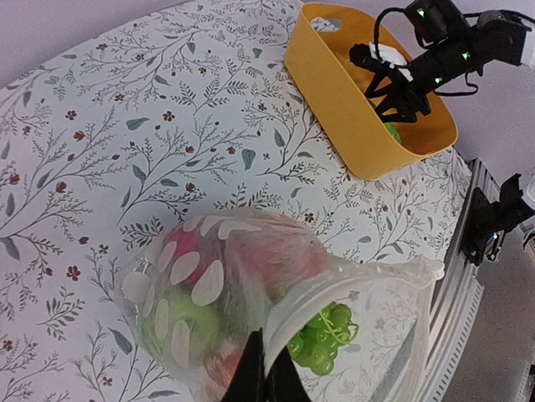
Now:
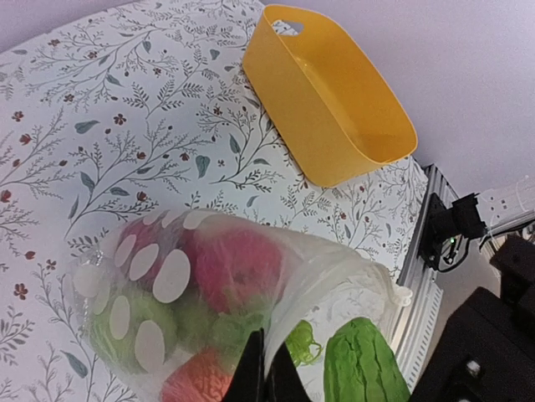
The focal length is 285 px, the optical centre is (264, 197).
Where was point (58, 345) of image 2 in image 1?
[105, 323]
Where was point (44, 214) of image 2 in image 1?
[98, 203]
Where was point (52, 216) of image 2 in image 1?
[105, 205]
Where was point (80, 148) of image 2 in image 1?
[132, 143]
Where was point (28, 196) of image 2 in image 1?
[83, 187]
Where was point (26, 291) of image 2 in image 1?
[78, 272]
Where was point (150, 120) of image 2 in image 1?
[198, 116]
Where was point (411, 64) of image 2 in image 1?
hidden
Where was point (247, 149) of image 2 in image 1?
[291, 143]
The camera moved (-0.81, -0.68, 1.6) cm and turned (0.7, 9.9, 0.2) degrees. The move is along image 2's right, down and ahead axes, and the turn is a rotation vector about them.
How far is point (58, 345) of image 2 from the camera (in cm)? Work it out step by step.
In image 1: (105, 323)
Lens distortion: too large to triangulate
Depth by eye ≈ 20.2 cm
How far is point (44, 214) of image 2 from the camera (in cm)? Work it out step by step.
In image 1: (98, 203)
Lens distortion: too large to triangulate
Depth by eye ≈ 24.2 cm
